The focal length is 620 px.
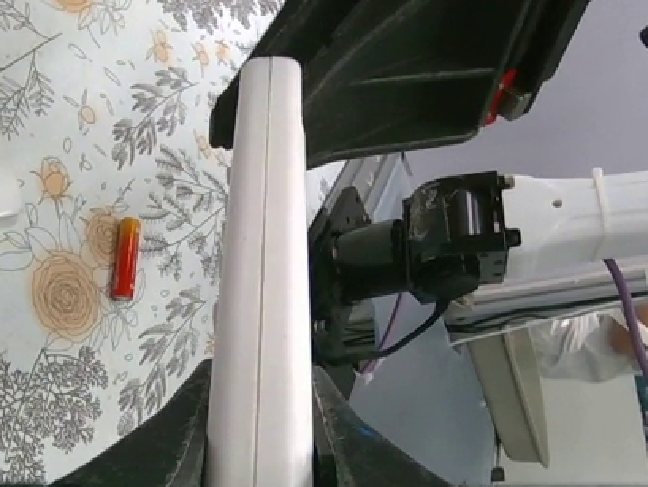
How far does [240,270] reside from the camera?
11.2 cm

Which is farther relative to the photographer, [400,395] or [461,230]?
[400,395]

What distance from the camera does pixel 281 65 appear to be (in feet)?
0.533

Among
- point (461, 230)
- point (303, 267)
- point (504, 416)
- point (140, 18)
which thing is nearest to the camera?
point (303, 267)

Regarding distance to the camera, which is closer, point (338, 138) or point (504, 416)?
point (338, 138)

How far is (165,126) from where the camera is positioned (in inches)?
14.69

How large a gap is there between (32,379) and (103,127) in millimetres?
140

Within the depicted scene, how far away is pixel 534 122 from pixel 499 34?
58.9cm

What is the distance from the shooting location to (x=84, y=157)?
306mm

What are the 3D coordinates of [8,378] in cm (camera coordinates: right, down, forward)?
(-12.8, 5.4, 23.8)

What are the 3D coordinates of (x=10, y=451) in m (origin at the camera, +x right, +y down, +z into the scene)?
(-0.125, 0.082, 0.230)

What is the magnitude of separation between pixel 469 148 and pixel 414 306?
20.4cm

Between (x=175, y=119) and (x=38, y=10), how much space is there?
10.3 cm

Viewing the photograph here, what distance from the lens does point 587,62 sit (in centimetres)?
69.2

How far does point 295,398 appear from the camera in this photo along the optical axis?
0.094 m

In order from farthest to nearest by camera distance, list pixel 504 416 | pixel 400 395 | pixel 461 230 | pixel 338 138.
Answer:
pixel 504 416
pixel 400 395
pixel 461 230
pixel 338 138

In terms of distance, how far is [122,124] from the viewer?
13.29 inches

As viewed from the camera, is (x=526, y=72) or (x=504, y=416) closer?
(x=526, y=72)

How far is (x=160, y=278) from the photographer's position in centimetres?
33.8

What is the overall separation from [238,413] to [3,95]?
0.238 metres

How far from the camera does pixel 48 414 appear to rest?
250 millimetres

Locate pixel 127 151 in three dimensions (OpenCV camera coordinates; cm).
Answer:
(-10.7, -5.0, 33.7)

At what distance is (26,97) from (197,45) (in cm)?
16.8
